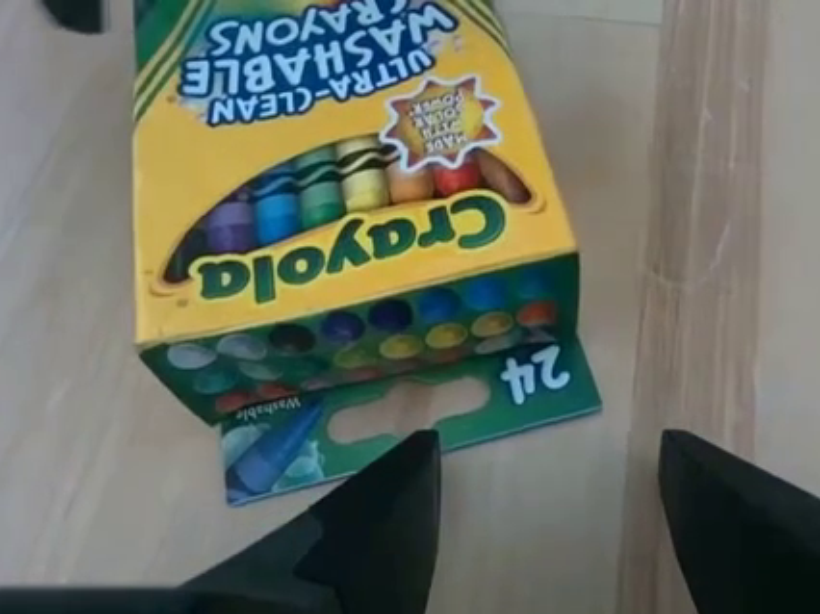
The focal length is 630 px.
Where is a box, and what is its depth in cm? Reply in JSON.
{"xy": [358, 251], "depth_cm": 10.1}
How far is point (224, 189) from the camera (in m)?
0.108
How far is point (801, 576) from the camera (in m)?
0.066
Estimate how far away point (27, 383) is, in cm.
12.2
